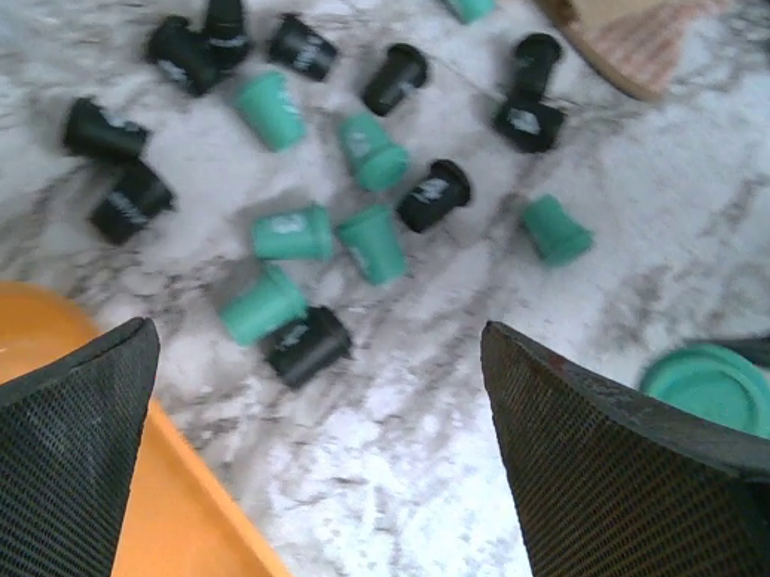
The real width of the teal cup-shaped capsule at (296, 234) is roughly 26 mm.
The span of the teal cup-shaped capsule at (296, 234) along its longest direction is 44 mm.
